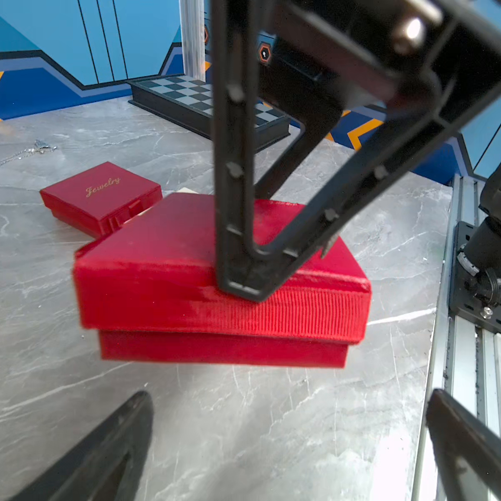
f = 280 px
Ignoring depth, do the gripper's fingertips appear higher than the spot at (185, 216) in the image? No.
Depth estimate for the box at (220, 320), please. Around 83mm.
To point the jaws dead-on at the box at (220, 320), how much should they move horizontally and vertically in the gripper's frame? 21mm to the left and 32mm up.
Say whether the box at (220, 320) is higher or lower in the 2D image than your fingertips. Higher.
